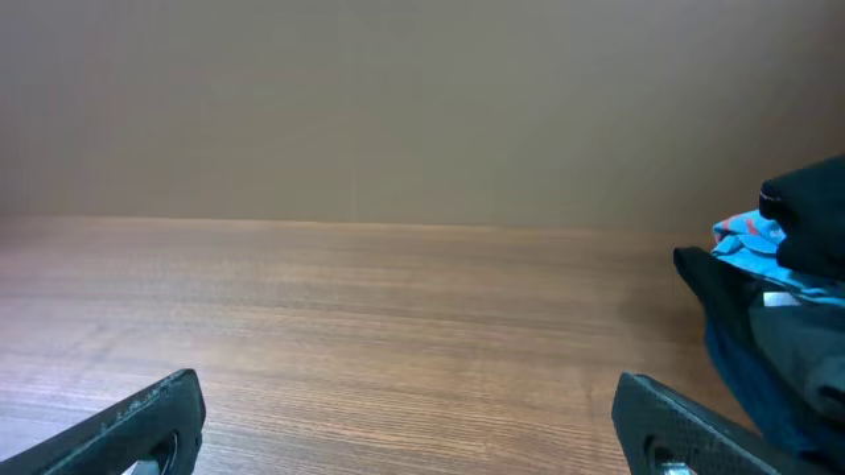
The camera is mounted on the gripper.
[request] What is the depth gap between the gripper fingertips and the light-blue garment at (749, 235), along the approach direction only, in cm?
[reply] 25.7 cm.
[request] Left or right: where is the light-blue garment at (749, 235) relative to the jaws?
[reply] Right.
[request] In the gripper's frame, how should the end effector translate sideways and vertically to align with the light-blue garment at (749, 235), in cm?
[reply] Right by 27.8 cm; down by 7.7 cm.
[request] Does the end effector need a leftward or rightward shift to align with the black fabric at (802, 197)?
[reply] Right.
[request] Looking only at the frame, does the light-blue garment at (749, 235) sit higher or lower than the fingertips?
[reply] Higher.
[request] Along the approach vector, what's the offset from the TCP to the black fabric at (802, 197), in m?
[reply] 0.221 m.
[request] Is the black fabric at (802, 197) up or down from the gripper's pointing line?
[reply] Down.
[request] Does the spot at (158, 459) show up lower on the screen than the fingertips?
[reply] Yes.
